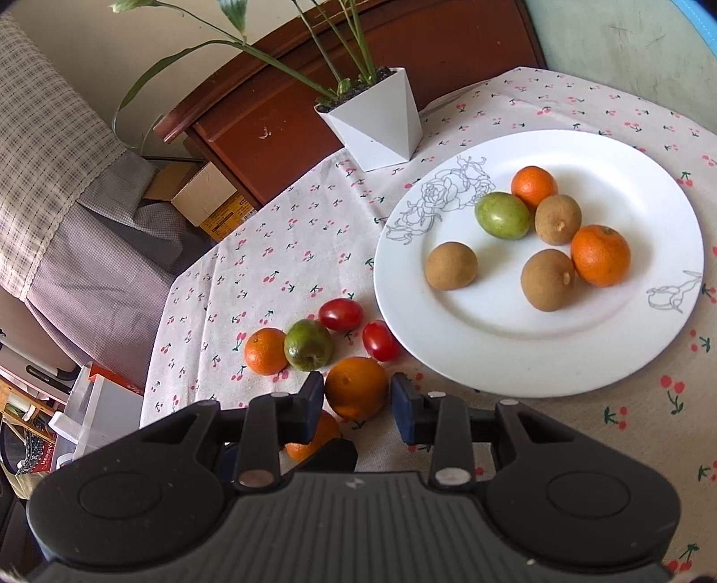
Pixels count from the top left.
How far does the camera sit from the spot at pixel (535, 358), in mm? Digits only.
128
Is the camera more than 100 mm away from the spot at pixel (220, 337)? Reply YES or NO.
YES.
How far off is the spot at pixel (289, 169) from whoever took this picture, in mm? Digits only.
381
